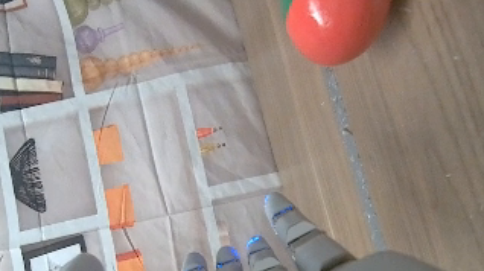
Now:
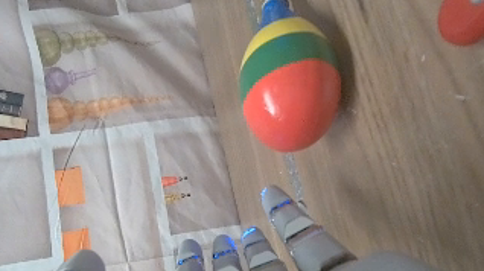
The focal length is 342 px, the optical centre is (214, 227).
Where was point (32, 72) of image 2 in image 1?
[62, 33]
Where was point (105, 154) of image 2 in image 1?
[139, 110]
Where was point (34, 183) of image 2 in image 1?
[74, 144]
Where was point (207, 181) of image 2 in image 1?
[242, 130]
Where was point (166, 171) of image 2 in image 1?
[200, 122]
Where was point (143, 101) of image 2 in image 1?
[173, 52]
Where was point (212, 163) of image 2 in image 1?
[246, 110]
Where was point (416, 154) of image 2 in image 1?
[483, 39]
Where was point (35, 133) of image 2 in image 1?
[71, 94]
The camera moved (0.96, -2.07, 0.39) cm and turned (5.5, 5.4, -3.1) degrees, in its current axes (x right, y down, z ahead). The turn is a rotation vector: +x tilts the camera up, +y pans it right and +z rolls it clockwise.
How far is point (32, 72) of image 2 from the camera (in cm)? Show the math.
Match in image 1: (62, 33)
Lens distortion: small, but non-square pixels can throw off triangulation
Depth by eye: about 55.4 cm
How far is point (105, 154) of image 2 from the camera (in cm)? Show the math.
Match in image 1: (139, 110)
Lens distortion: small, but non-square pixels can throw off triangulation
Depth by eye: about 53.3 cm
